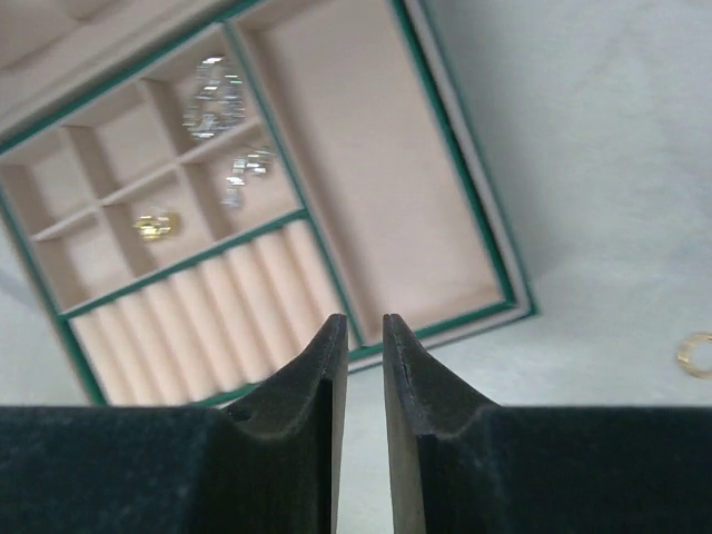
### Are the camera and pixel (x=482, y=248) separated by more than 30 cm? (Y/N)
N

### what's the real distance pixel (x=138, y=106) to pixel (x=305, y=240)
Give it in cm. Tell me briefly.
That's roughly 10.7 cm.

### Distance, pixel (x=591, y=92) to pixel (x=699, y=208) (cm)? Tell me briefly.
Roughly 7.4 cm in a straight line.

### Depth reading at pixel (x=591, y=92) (cm)? Tell me briefly.
About 22.3 cm.

